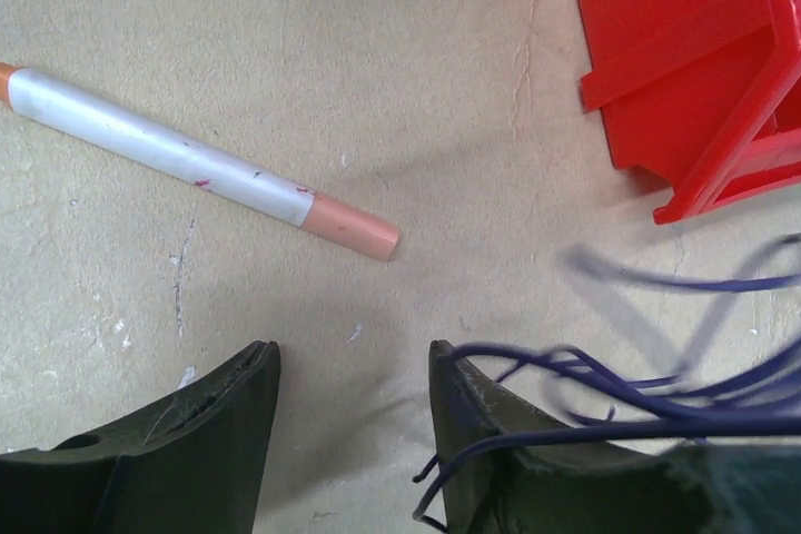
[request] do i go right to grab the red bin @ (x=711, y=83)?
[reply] yes
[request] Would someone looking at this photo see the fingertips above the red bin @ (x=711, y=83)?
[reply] no
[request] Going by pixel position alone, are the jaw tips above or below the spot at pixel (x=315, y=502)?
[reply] above
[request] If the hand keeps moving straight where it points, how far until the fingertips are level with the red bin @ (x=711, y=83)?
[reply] ~2.4in
